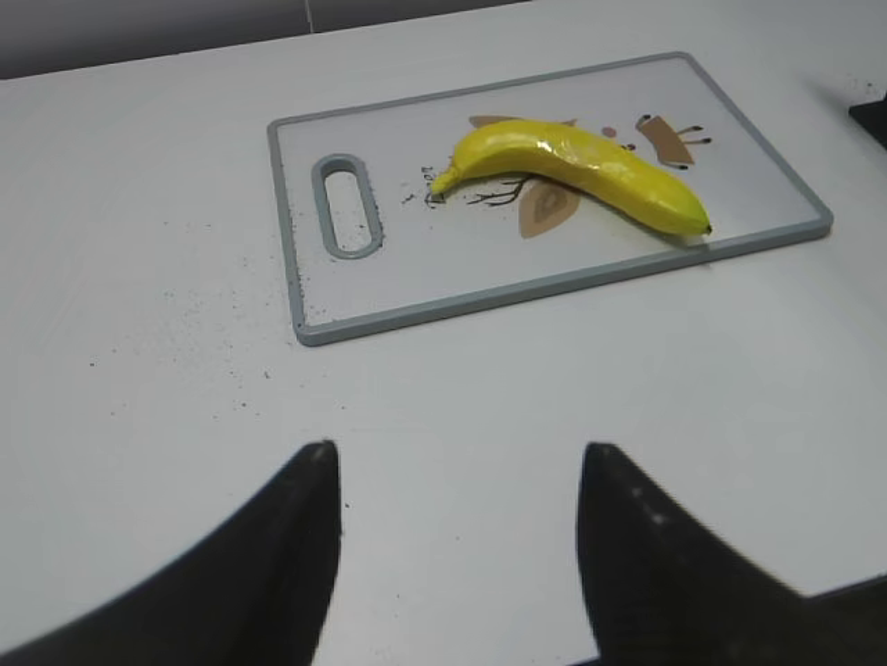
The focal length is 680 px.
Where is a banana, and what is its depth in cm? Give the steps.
Location: (564, 153)
Edge pixels: (455, 152), (691, 191)
Size in the image = √((691 - 455)² + (191 - 152)²) = 239 px
Actual size ≈ 15.6 cm
Depth = focal length · actual size / size in the image = 680 · 15.6 / 239 = 44.4 cm
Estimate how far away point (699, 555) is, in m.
0.082
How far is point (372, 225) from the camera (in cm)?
45.3
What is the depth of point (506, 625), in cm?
30.1
